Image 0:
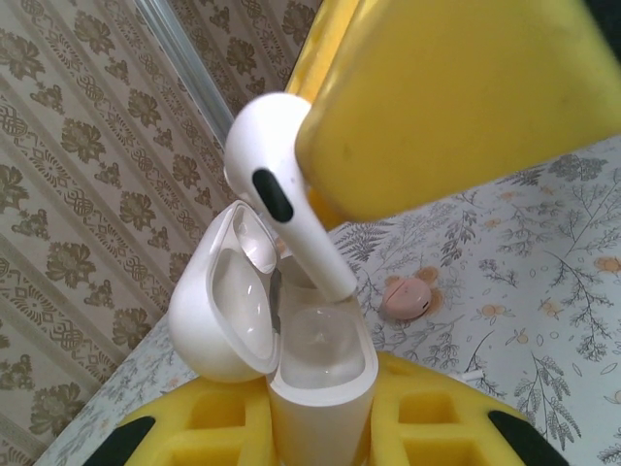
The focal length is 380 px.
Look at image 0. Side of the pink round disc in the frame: right.
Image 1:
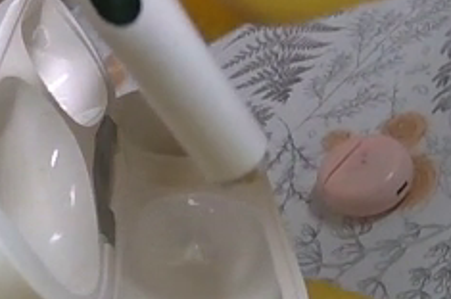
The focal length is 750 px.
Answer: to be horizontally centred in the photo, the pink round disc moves left.
